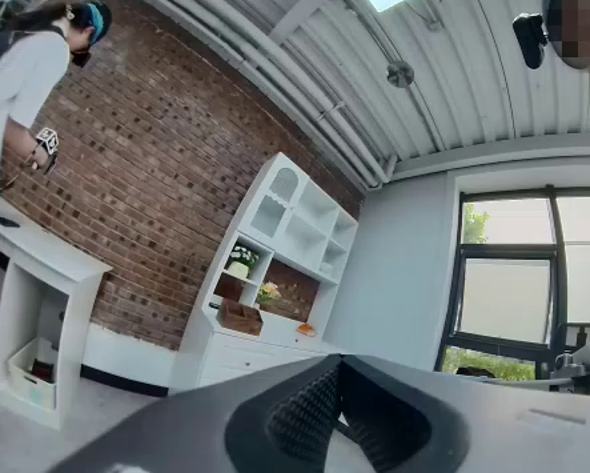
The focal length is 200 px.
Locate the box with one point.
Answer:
[240, 315]

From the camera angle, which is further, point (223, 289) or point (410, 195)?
point (410, 195)

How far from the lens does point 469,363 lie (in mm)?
1013

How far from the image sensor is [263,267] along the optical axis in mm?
1389

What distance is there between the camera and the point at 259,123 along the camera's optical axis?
173.1 centimetres

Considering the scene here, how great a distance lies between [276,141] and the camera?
1830 millimetres

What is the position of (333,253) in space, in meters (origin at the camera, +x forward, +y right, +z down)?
(1.943, 0.376, 0.169)

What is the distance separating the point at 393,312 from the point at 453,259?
2.449ft

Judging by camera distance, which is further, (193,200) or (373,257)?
(373,257)

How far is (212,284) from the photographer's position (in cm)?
117.2

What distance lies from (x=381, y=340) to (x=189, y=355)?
4.624 feet

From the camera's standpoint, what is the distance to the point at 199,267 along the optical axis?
141.6 cm

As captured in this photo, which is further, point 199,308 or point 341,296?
point 341,296

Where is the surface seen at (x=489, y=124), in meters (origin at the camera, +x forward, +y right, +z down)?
(1.220, 1.719, -1.131)

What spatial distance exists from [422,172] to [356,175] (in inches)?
30.64

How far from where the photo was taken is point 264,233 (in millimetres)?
1364

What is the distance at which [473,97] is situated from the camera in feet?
3.777

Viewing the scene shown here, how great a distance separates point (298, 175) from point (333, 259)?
85.4 cm
